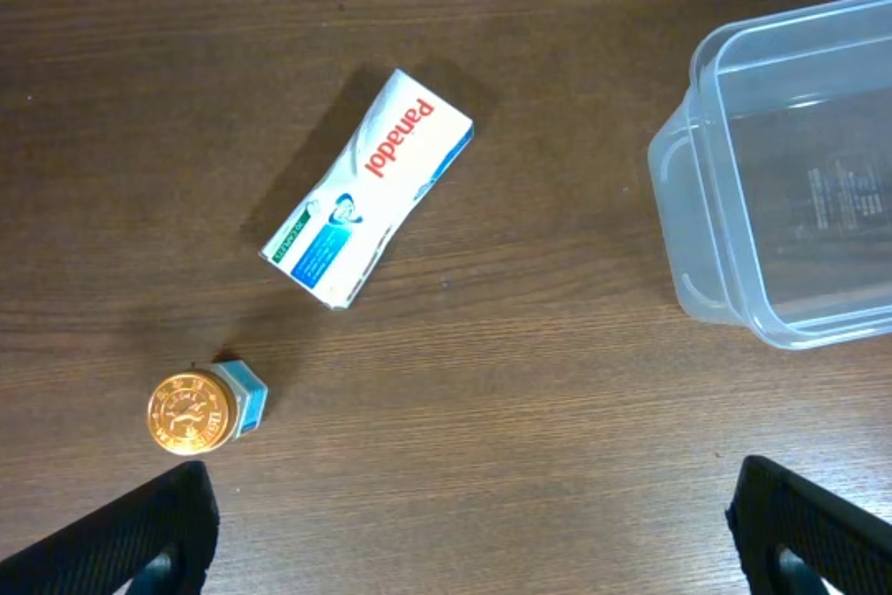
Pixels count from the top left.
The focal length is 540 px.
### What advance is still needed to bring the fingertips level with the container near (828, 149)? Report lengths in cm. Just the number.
24.7

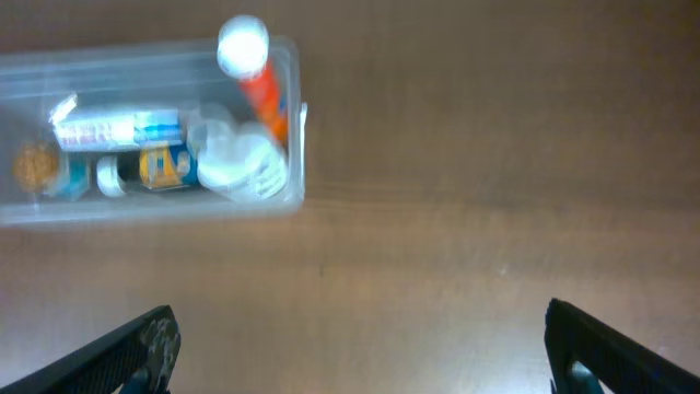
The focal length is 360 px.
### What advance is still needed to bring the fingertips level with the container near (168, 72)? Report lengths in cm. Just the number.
25.7

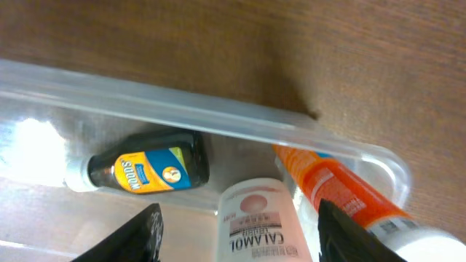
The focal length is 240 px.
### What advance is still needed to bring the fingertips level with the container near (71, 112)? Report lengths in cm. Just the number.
11.8

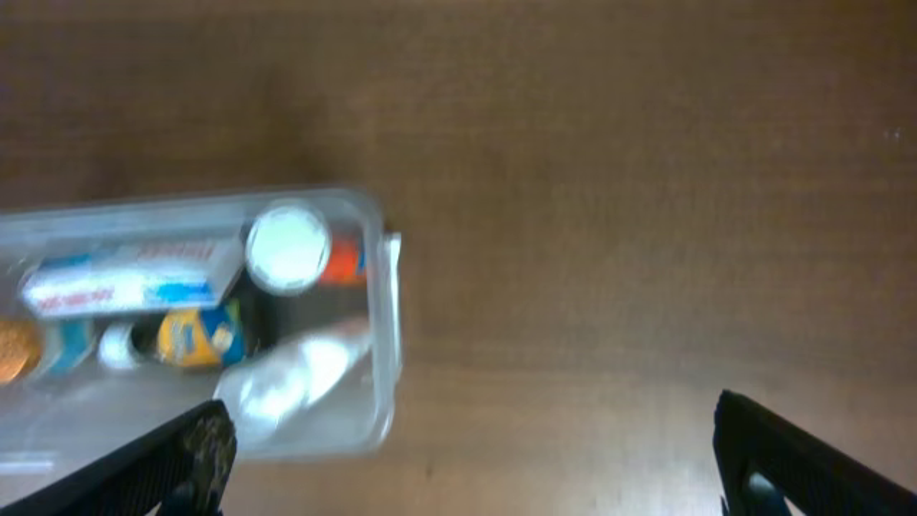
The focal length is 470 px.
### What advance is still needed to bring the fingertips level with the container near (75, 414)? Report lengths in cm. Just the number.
18.8

